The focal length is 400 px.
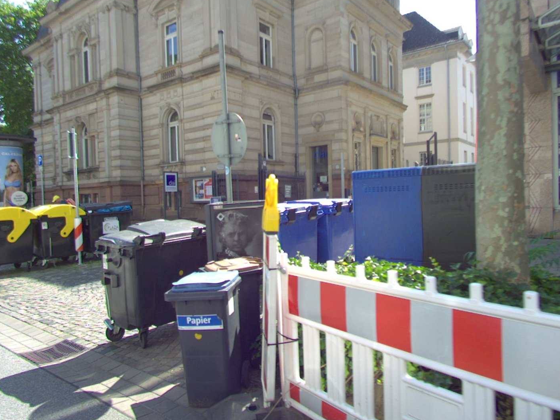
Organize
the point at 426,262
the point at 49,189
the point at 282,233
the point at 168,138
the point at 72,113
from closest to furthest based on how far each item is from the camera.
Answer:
the point at 282,233 → the point at 426,262 → the point at 168,138 → the point at 72,113 → the point at 49,189

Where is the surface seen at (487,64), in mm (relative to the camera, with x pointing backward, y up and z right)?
(-2542, 904, 1326)

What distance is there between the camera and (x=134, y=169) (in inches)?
807

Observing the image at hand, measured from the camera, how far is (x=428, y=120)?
3957 centimetres

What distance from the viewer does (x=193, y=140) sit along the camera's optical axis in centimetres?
1828

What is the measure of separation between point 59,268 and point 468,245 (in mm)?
8863

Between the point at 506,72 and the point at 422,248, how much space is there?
313cm

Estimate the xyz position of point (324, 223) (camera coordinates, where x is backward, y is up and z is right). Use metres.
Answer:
(-6.78, -0.23, 0.75)

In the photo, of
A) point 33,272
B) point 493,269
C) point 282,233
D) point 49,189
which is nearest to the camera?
point 282,233

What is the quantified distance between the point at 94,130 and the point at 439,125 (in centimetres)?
3109

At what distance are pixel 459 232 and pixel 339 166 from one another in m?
15.2

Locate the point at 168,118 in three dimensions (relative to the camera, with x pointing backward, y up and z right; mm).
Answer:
(-19857, 4460, -5630)

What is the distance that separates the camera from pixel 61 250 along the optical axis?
9.22 metres

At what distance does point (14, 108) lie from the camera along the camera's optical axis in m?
32.8

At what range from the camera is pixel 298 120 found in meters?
21.3

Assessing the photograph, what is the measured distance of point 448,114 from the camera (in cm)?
3797

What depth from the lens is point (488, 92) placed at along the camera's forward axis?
254 cm

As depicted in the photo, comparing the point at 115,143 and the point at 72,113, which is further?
the point at 72,113

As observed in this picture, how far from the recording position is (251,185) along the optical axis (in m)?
18.5

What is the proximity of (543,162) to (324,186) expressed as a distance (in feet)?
49.7

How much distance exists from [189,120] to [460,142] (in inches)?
1166

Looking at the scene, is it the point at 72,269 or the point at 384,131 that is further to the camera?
the point at 384,131

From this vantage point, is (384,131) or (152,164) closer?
(152,164)
